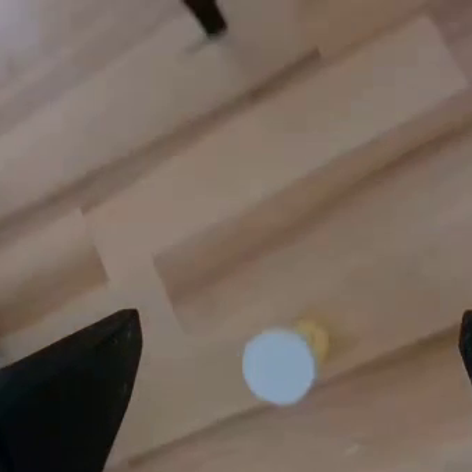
The approach depth from the fingertips to the white cap at (279,357) is about 4.2 centimeters.
Compared with the fingertips, the white cap at (279,357) sits off to the side by 0.5 centimeters left.
To face the white cap at (279,357) head-on, the arm should shift in its camera frame down.
